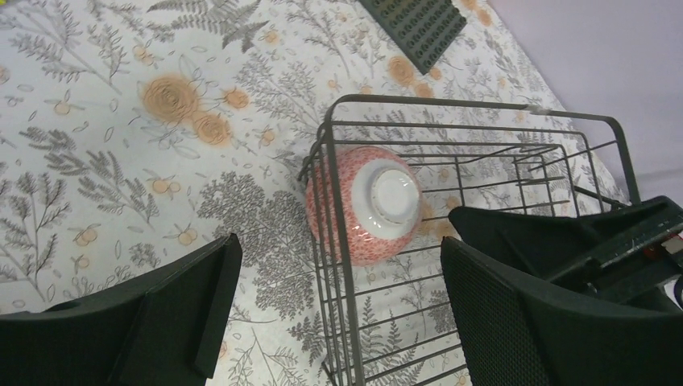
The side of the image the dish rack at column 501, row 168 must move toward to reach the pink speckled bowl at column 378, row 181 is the left.
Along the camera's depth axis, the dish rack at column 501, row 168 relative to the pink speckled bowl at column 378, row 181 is farther.
